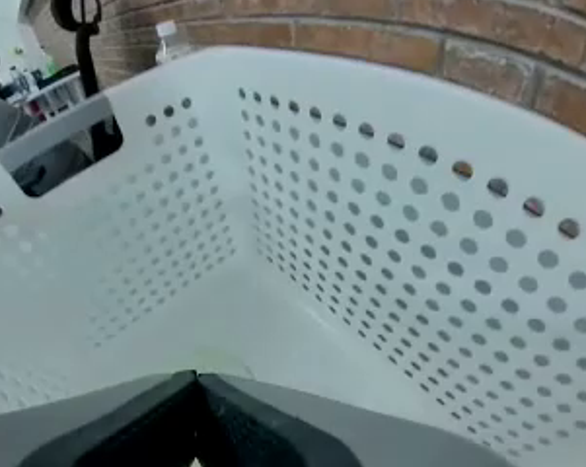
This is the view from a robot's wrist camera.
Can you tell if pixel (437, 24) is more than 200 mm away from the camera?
yes
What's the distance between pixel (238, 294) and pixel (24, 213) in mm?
approx 204 mm
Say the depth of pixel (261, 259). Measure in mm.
I'd say 299 mm.
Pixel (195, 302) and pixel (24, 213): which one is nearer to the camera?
Looks like pixel (24, 213).
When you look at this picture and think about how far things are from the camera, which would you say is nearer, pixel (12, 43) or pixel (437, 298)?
Pixel (437, 298).
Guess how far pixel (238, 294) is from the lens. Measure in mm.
Approximately 284 mm.
